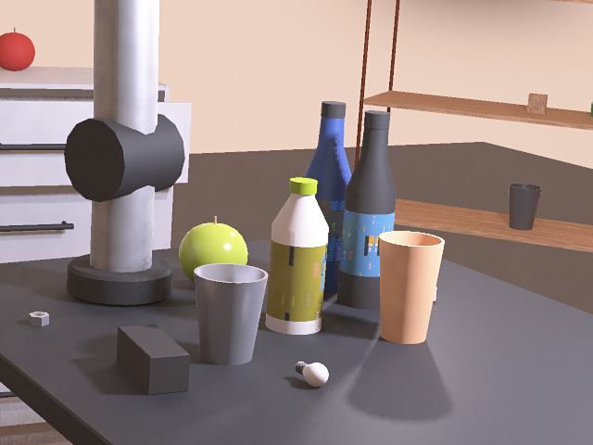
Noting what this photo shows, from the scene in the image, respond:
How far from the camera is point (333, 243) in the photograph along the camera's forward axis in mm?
1568

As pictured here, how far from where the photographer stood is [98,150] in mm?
1433

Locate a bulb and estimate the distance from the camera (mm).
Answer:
(313, 373), 1235 mm

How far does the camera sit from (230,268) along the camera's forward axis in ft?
4.364

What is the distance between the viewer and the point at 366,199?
1492mm

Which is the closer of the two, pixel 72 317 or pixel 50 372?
pixel 50 372

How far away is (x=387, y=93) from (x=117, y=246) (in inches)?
63.31

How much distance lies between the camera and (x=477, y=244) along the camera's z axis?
16.461 ft

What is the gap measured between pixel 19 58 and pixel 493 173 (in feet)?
14.351

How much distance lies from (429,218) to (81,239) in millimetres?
853

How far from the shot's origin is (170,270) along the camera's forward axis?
1.502 m

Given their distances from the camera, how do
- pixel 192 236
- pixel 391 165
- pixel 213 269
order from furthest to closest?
pixel 391 165 → pixel 192 236 → pixel 213 269

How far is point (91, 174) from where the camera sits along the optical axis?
56.87 inches

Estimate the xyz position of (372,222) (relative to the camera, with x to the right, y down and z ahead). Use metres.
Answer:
(0.089, -0.001, 1.497)

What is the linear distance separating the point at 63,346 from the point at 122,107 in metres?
0.286

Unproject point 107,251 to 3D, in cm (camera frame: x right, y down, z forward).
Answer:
(-21.7, 3.3, 147.0)

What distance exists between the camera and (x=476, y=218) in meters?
2.929

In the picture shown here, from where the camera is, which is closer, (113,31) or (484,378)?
(484,378)
